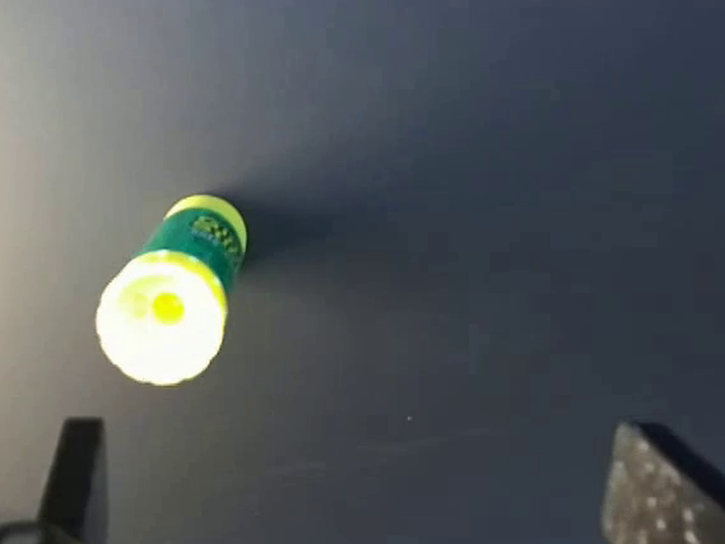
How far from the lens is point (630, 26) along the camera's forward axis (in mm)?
328

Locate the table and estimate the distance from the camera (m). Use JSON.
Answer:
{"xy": [515, 215], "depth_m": 0.342}

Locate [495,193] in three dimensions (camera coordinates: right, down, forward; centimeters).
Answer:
(4.4, -2.7, 33.9)

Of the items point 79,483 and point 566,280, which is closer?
point 79,483

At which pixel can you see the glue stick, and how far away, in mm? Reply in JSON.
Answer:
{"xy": [173, 288], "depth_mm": 221}

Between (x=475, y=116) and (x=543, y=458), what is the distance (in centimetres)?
13.0

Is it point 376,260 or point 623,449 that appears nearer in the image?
point 623,449

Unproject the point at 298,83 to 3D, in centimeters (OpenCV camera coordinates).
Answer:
(-2.3, -6.4, 32.5)

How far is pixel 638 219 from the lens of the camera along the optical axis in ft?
1.13

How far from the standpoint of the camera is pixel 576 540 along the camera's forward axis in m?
0.38

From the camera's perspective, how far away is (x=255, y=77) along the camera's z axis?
323mm

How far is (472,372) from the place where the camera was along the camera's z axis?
35.6cm

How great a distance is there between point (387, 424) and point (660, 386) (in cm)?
9.8

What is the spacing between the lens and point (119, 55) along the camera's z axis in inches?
12.50

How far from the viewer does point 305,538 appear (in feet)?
1.21

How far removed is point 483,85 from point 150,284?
15.5cm

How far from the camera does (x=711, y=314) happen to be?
35.6 centimetres

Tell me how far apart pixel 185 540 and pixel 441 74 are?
7.96 inches

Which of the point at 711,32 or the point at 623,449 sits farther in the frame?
the point at 711,32
